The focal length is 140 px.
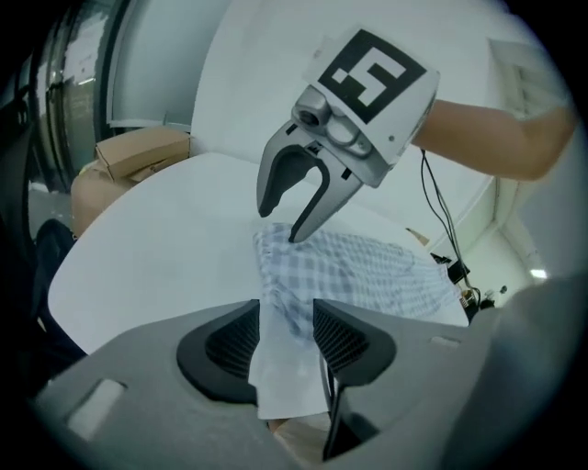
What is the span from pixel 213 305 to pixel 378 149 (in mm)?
199

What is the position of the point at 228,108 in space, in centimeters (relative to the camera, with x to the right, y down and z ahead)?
(-21.8, -43.2, 36.3)

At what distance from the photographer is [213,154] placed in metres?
0.425

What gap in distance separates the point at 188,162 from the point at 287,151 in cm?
37.3

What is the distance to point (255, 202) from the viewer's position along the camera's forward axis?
0.966 feet

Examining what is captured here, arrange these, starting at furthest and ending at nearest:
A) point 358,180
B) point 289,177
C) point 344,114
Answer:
point 289,177, point 358,180, point 344,114

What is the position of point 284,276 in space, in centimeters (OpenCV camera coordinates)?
(-0.9, 6.1, 18.4)

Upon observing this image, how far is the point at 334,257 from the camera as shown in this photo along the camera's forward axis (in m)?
0.244

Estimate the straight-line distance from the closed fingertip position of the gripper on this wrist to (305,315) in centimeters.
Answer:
6.7

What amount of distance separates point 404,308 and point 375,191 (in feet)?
2.082

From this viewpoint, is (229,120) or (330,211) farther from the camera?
(229,120)

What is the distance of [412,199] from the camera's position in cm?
73.9

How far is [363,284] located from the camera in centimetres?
21.8

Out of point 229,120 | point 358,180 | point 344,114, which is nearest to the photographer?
point 344,114

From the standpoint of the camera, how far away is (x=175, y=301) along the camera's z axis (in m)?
0.112

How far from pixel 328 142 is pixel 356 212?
0.433m

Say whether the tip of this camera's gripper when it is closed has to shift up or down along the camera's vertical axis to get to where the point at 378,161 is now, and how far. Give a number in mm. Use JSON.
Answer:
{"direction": "up", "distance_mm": 110}

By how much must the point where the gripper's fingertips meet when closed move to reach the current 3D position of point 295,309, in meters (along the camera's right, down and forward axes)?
(-0.002, 0.041, 0.046)

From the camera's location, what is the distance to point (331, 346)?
0.084 m

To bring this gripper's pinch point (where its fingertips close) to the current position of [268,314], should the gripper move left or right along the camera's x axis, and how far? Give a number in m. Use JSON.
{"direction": "left", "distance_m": 0.033}

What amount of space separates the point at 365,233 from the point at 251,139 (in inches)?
20.36

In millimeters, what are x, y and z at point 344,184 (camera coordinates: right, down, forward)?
(47, -42, 115)

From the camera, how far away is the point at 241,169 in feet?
1.312

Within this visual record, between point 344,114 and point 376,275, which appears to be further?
point 376,275

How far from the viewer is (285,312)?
15.0 centimetres

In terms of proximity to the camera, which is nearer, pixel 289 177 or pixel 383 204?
pixel 289 177

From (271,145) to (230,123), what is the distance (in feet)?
1.453
